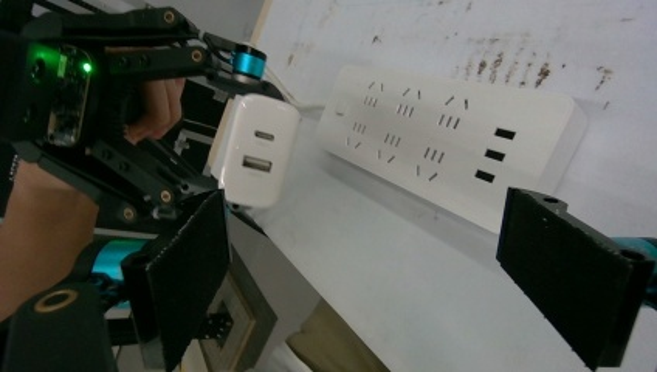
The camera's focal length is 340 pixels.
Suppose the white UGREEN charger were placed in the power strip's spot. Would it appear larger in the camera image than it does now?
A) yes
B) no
B
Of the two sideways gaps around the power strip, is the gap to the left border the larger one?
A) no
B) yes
B
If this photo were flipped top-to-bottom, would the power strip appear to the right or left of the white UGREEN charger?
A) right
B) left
A
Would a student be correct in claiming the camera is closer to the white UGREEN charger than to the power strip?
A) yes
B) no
A
